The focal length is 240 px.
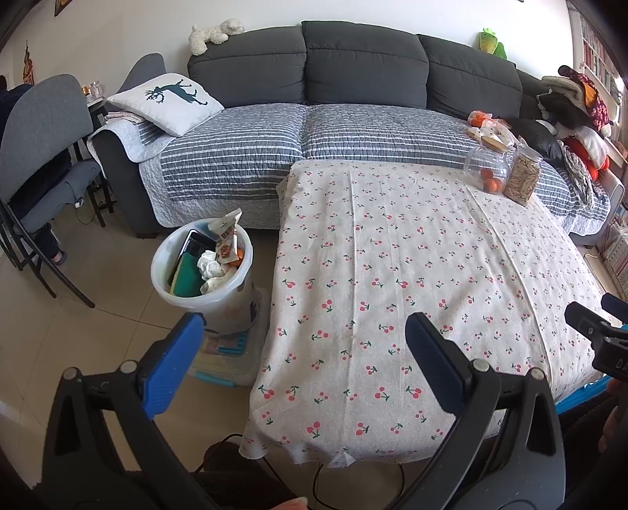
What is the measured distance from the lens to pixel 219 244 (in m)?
0.43

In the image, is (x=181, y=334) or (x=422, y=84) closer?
(x=181, y=334)

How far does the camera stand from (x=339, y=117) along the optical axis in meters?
0.73

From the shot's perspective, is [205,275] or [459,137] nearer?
[205,275]

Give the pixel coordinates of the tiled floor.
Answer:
(79, 334)

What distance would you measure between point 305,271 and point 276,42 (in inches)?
42.68

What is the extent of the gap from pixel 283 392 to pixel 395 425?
0.12 meters

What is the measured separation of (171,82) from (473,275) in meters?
1.09

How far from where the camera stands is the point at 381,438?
170mm

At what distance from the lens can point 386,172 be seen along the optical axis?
0.53 meters

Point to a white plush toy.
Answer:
[214, 35]

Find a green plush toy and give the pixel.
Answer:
(490,40)

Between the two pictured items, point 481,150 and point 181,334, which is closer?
point 181,334

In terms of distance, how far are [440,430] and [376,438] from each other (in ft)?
0.23

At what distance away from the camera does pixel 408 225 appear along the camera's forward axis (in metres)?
0.40

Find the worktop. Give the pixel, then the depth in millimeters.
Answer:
(392,274), 322 millimeters

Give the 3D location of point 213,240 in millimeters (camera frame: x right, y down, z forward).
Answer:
(-175, -13, 446)

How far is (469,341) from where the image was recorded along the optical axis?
0.760ft

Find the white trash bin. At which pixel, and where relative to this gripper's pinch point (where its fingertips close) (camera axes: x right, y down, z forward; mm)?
(204,274), offset (-165, 11, 248)

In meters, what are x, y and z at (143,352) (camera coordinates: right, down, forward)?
(-0.470, 0.309, 0.544)

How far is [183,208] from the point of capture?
2.403 feet

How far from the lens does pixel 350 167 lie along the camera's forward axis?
546 mm

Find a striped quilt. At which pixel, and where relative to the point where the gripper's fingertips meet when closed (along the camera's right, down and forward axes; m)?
(353, 133), offset (0.137, -0.349, 0.475)
